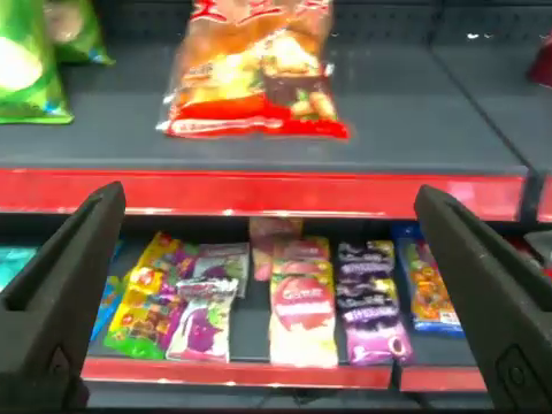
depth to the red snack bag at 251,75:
13.6 inches
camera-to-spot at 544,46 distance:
18.5 inches
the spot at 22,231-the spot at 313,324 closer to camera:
the spot at 313,324
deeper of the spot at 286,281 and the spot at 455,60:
the spot at 286,281
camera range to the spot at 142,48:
20.3 inches
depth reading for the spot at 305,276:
27.4 inches
